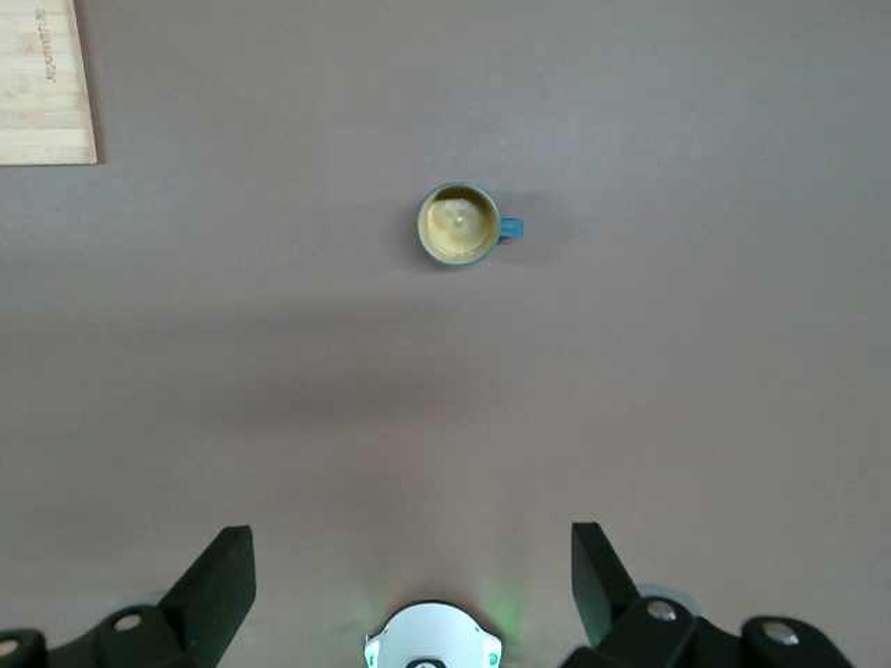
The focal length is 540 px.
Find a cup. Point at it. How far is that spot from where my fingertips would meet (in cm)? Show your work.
Where the fingertips would meet: pixel (413, 532), depth ≈ 16.4 cm
Cup: pixel (462, 226), depth ≈ 61.2 cm
Forward = object depth - fingertip depth = 61.2 - 16.4 = 44.8 cm
Right of the fingertips ≈ 2.7 cm
Down from the fingertips ≈ -18.5 cm
Distance = √(forward² + right² + down²) = √(44.8² + 2.7² + (-18.5)²) = 48.5 cm
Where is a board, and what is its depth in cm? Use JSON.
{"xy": [45, 100], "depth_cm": 58.8}
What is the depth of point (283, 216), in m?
0.622
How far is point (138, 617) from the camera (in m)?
0.106
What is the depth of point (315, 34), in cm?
57.7
